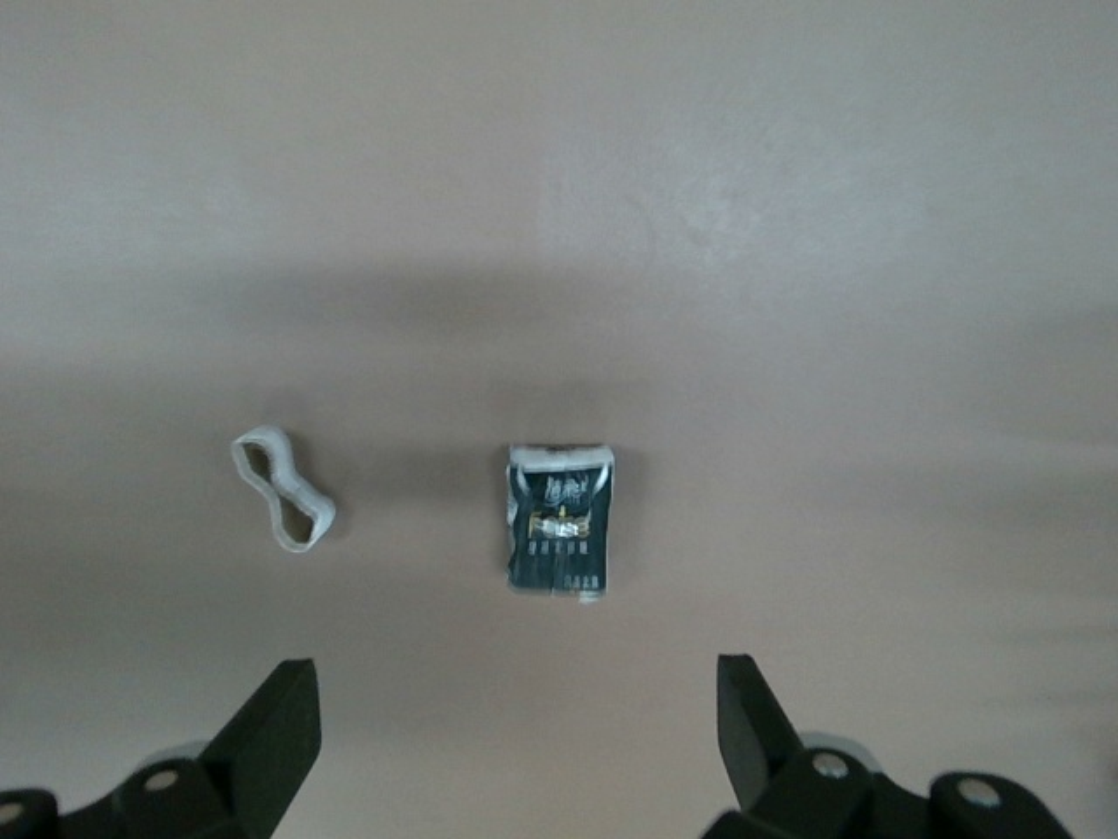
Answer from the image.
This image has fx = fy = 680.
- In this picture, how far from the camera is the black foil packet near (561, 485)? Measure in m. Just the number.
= 0.351
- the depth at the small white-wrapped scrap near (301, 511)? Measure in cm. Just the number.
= 37.7
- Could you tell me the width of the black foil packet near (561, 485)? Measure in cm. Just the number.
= 5.1
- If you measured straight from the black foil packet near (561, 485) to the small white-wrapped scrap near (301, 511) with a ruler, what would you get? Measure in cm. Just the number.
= 14.9
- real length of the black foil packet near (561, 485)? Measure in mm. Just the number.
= 78
